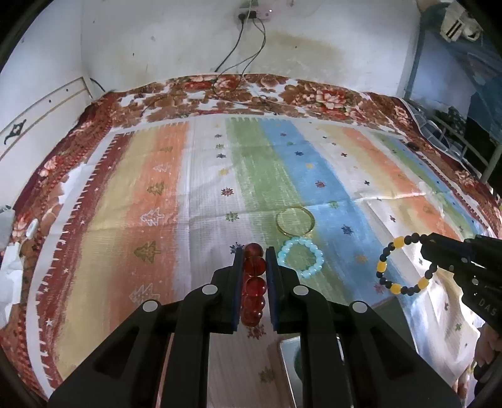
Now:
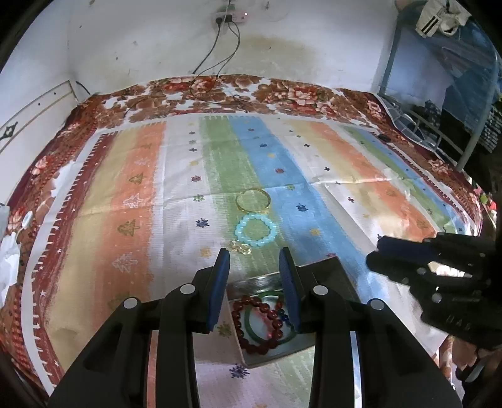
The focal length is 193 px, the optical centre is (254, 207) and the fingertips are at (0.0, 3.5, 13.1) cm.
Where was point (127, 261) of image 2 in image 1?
[148, 295]
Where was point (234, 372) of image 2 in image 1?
out of view
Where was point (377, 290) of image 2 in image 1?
[418, 322]
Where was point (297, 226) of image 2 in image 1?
[343, 253]
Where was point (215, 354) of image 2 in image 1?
[257, 403]
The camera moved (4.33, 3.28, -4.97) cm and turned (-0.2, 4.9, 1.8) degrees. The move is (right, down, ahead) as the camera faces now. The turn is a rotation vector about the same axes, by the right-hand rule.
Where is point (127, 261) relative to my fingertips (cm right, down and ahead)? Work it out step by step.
Match in image 1: (148, 295)
Lens distortion: too large to triangulate
Depth by eye ≈ 23.7 cm
Right of the camera ≈ -19.0 cm
Down from the camera ≈ 8.2 cm
From the fingertips = (right, down, depth) − fingertips = (-19.0, 8.2, 23.7) − (0.0, 3.5, 13.1) = (-19.0, 4.7, 10.6) cm
Between the fingers? no
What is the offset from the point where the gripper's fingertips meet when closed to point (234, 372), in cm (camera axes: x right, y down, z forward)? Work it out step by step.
Match in image 1: out of view, so can't triangulate
Depth by eye ≈ 16.1 cm
Right of the camera ≈ -2.3 cm
Down from the camera ≈ 19.1 cm
From the fingertips = (right, down, depth) − fingertips = (-2.3, 19.1, 16.1) − (0.0, 3.5, 13.1) = (-2.3, 15.6, 3.0) cm
Between the fingers? no
